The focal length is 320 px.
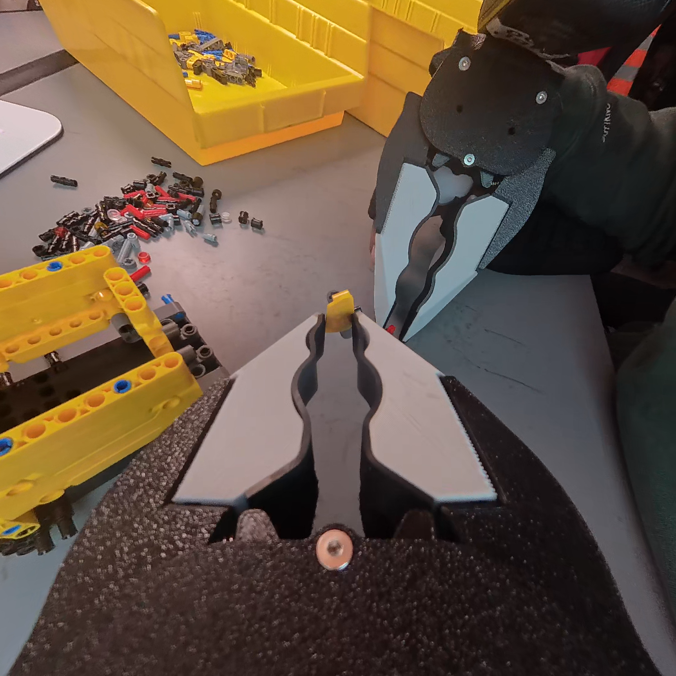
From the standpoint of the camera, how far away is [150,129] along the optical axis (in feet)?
1.045

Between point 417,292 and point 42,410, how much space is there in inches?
9.28

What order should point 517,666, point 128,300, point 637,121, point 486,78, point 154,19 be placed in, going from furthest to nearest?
1. point 637,121
2. point 154,19
3. point 486,78
4. point 128,300
5. point 517,666

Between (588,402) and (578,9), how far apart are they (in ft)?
0.715

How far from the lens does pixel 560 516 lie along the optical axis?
0.059 metres

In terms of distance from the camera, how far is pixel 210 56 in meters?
0.409

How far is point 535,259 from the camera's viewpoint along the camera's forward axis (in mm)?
280

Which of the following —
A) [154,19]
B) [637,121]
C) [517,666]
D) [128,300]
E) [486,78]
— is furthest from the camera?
[637,121]

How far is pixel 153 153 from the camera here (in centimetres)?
30.0

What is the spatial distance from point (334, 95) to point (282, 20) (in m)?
0.141

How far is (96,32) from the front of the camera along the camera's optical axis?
0.943 feet

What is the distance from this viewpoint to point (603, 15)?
0.316 ft

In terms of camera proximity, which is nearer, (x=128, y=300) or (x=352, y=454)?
(x=128, y=300)

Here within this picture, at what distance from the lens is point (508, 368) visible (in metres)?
0.227

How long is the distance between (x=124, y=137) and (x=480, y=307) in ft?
1.170

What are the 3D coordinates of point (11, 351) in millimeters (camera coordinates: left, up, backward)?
(142, -6, -140)

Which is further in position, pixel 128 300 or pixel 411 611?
pixel 128 300

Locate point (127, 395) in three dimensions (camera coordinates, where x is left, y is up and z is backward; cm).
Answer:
(6.9, -1.9, -10.5)

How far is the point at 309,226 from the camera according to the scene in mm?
278

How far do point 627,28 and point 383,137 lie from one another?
0.330m

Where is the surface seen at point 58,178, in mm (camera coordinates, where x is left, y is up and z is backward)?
(215, 123, -253)

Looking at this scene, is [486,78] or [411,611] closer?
[411,611]

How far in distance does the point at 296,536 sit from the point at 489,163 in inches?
8.66
